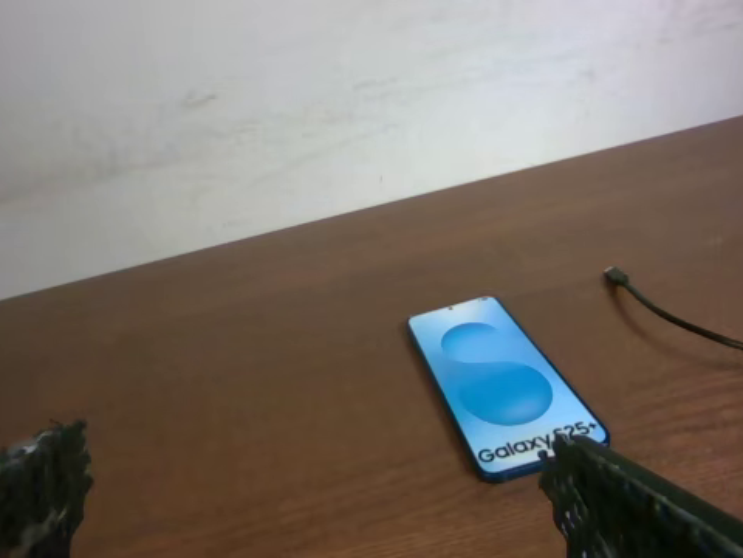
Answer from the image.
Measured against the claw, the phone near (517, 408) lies right.
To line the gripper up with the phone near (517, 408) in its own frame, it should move 11.6 centimeters right and 13.2 centimeters down.
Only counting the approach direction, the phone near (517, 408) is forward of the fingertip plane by 16.9 centimeters.
